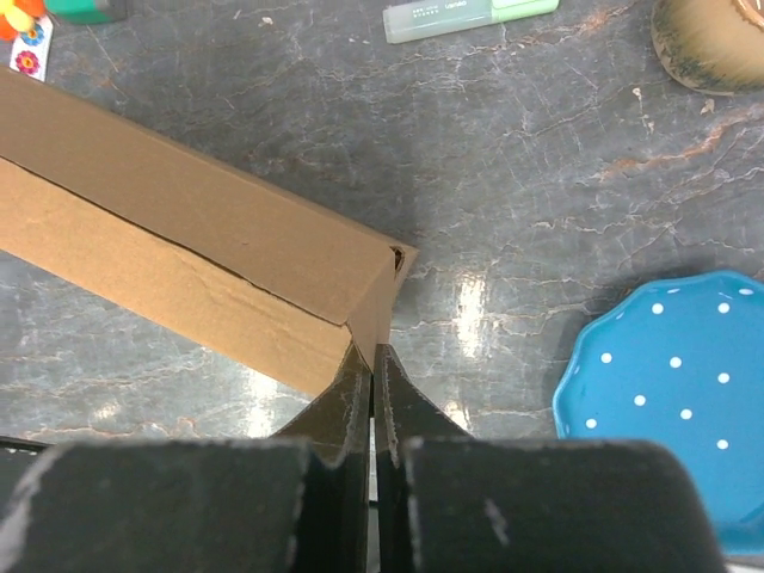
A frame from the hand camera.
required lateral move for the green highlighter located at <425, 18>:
Right
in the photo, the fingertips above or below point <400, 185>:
Below
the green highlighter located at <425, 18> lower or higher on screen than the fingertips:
Higher
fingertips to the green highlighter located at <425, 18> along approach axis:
26.2 cm
